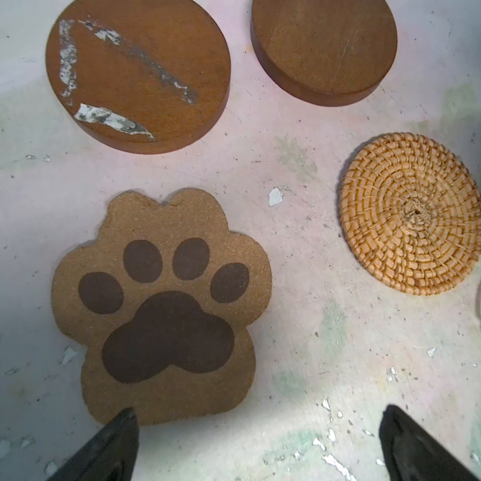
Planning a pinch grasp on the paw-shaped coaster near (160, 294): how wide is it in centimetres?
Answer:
~11.2 centimeters
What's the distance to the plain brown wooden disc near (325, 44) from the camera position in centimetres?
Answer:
~18.7 centimeters
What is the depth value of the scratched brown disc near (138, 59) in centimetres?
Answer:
~16.5 centimeters
